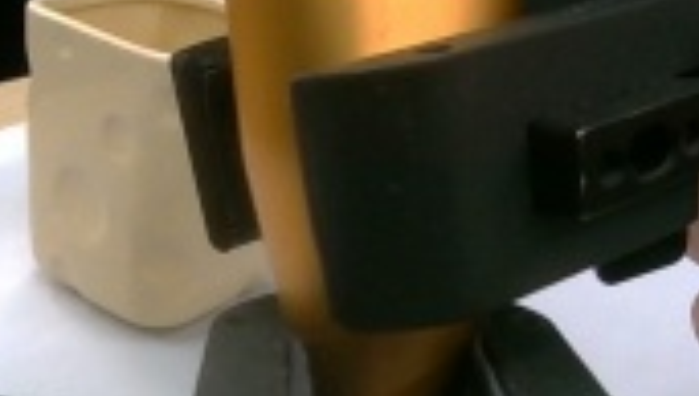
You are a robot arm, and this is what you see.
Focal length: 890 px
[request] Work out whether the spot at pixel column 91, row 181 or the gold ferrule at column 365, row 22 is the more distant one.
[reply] The spot at pixel column 91, row 181 is further.
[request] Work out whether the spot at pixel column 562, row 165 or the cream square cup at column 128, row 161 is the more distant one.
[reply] The cream square cup at column 128, row 161 is further.
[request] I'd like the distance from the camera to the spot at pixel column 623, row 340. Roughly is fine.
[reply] 39 cm, roughly.
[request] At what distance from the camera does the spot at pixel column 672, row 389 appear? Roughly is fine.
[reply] 36 cm.
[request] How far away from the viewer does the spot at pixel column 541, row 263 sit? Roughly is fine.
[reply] It's about 8 cm away.
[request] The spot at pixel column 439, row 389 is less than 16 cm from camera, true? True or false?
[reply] true
